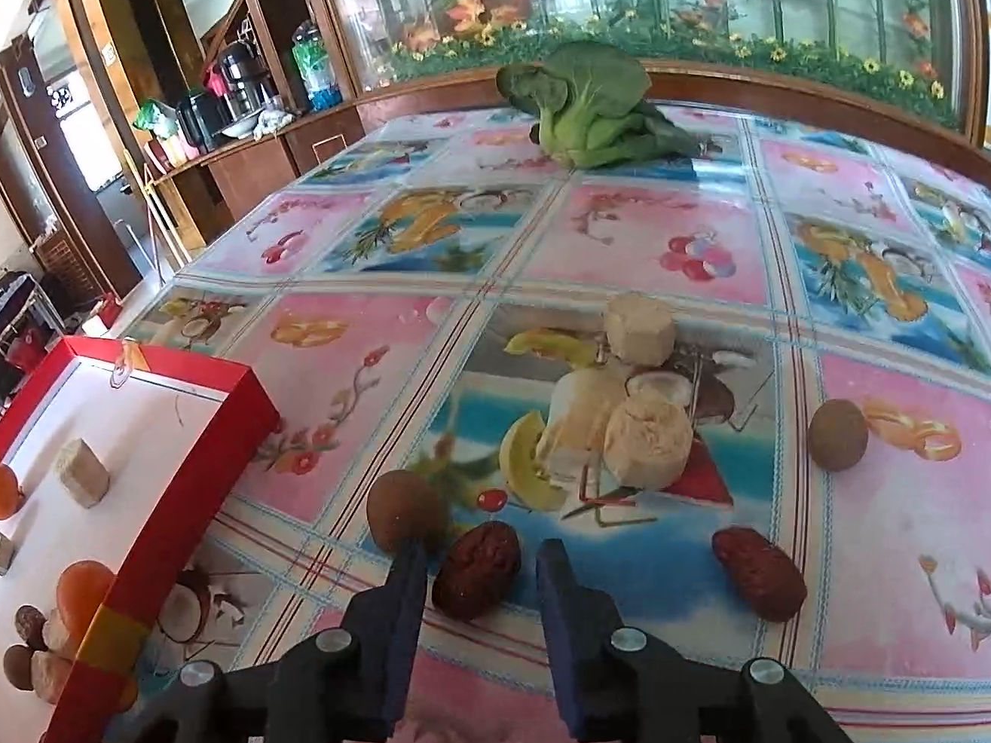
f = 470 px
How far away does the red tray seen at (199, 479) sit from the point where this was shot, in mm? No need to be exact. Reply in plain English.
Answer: Its depth is about 150 millimetres.
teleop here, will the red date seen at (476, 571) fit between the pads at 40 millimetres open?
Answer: yes
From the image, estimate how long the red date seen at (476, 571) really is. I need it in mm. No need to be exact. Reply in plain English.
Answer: Roughly 29 millimetres at its longest.
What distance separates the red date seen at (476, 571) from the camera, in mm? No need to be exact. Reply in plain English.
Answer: Roughly 116 millimetres.
